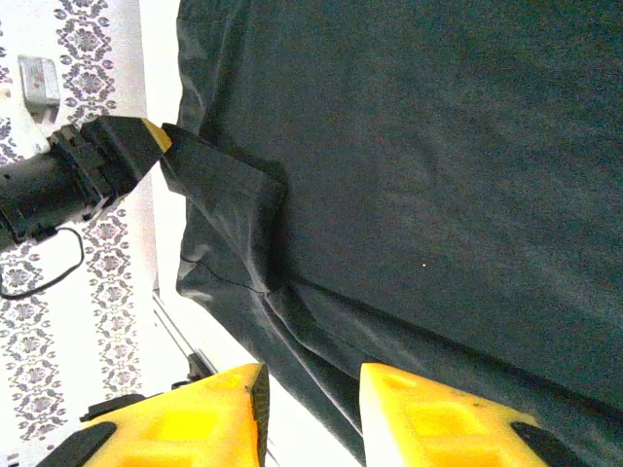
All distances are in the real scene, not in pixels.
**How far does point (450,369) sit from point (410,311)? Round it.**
4cm or so.

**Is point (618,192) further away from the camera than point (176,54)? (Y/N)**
N

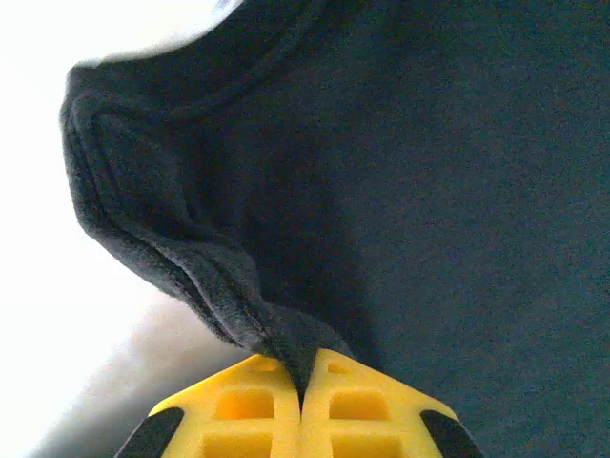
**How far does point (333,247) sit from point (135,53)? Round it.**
11cm or so.

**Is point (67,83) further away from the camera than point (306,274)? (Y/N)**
N

